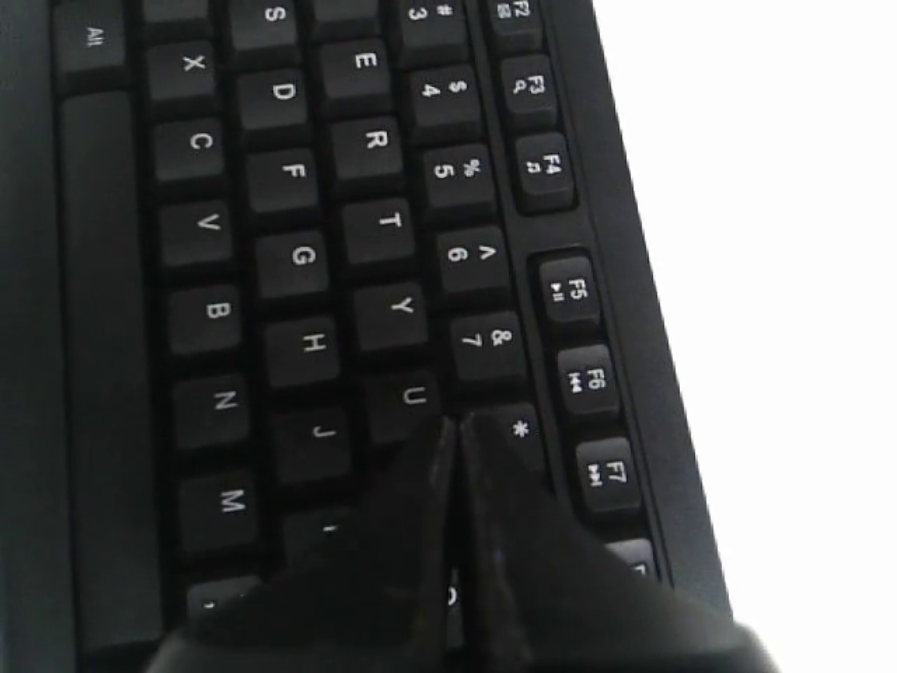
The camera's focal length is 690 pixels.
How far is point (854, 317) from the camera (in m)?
0.162
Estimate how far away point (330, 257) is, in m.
0.149
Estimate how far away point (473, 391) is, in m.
0.142
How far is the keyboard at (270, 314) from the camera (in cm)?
14.5
